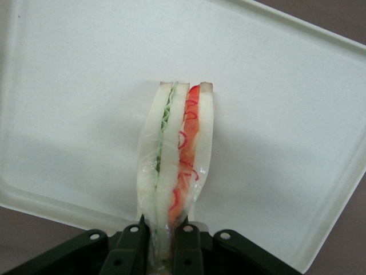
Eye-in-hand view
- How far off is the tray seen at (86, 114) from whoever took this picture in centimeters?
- 22.1 centimeters
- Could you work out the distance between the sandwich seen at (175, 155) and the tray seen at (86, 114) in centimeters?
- 12.8 centimeters
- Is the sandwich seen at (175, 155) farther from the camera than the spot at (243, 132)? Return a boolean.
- false
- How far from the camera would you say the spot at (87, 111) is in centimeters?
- 22.0 centimeters
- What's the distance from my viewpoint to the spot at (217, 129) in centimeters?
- 22.6 centimeters
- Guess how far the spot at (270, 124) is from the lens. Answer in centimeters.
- 22.5 centimeters
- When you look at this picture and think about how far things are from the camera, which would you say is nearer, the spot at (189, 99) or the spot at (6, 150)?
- the spot at (189, 99)
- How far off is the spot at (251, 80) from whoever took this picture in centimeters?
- 21.4 centimeters
